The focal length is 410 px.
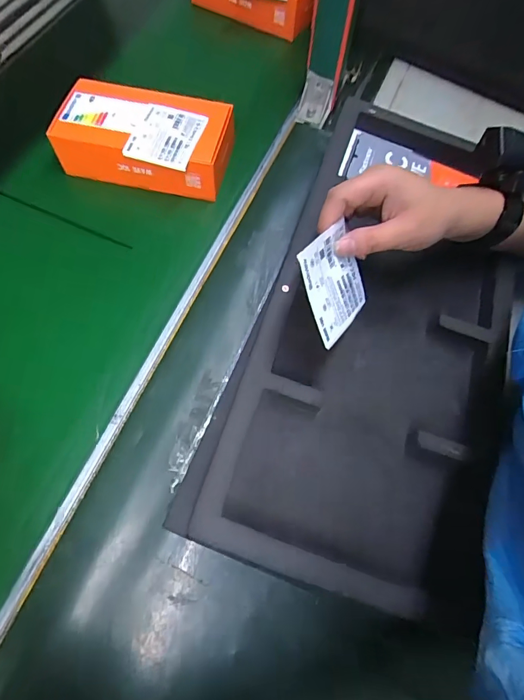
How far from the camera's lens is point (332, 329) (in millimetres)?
328

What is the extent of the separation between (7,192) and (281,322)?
0.387 meters

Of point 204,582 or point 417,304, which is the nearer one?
point 204,582

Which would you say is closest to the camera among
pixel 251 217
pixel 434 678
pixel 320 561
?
pixel 320 561

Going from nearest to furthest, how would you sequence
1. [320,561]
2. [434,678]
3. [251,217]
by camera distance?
[320,561] < [434,678] < [251,217]

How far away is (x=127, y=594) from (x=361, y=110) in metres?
0.533

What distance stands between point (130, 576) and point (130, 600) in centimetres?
1.7

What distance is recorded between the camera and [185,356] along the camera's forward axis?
1.348 feet

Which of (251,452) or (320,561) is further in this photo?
(251,452)

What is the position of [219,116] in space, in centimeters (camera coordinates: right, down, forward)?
(-4.9, -27.1, 47.8)

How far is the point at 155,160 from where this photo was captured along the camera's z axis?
0.445 m

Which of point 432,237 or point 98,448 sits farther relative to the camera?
point 98,448

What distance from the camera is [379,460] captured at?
347mm

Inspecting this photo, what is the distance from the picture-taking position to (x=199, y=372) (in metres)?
0.406

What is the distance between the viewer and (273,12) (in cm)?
59.8

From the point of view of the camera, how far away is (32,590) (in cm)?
32.2

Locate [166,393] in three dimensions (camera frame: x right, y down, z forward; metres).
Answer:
(-0.092, 0.041, 0.395)

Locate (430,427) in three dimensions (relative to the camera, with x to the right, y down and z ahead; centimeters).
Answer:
(14.9, 6.8, 36.4)

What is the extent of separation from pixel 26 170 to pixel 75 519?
1.344 feet

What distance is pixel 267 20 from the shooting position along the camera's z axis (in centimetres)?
61.7

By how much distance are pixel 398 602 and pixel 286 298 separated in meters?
0.248

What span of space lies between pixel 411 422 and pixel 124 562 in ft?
0.879

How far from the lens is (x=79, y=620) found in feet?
1.032
